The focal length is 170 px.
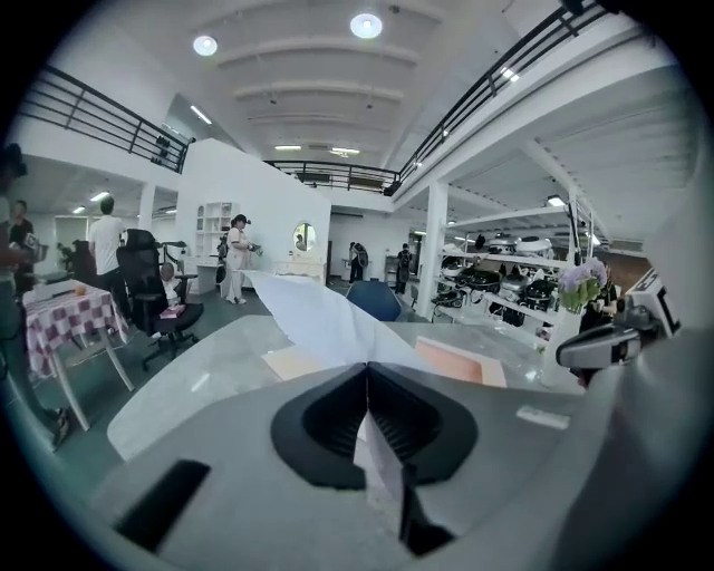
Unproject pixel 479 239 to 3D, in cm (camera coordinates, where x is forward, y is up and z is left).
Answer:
(235.2, 69.2, -187.6)

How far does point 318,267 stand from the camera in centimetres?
300.5

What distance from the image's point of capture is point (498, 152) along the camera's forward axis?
132.1cm

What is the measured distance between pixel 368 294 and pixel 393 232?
453.2 centimetres

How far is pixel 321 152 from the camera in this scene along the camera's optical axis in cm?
636.2

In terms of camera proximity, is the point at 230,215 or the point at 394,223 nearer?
the point at 230,215

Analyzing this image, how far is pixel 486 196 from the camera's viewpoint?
3006 mm

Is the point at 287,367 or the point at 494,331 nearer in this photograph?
the point at 287,367

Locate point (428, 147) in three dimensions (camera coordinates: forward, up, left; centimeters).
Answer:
(308.5, 305.8, -151.6)

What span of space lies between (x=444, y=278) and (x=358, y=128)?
20.606ft

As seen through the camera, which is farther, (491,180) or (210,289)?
(210,289)

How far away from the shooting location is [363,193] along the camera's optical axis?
444.6cm

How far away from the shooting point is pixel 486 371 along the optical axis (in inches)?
12.07

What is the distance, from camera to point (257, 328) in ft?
1.765

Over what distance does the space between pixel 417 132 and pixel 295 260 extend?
540.2 cm

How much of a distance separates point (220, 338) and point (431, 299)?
2.723 metres

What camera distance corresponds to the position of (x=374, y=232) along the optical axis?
528.7 centimetres

